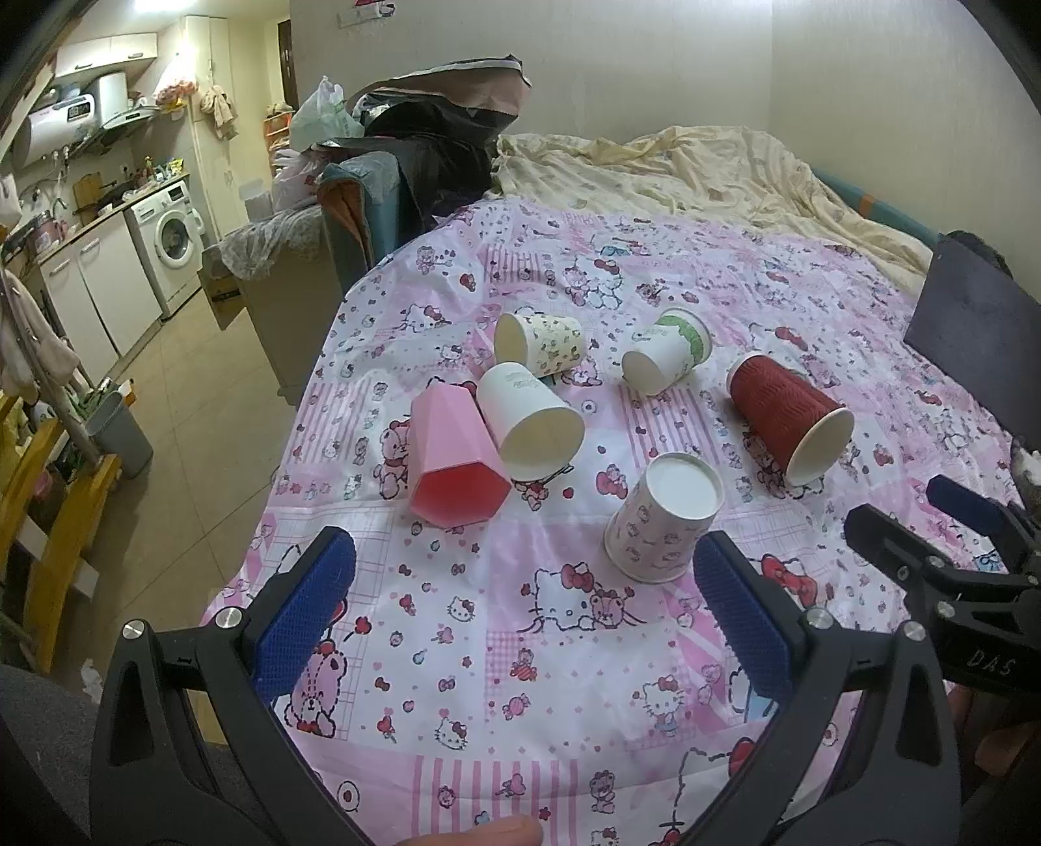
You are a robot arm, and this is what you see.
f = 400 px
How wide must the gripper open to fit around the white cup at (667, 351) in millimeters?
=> 58 mm
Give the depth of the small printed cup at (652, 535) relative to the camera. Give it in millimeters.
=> 229 mm
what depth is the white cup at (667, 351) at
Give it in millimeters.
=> 363 mm
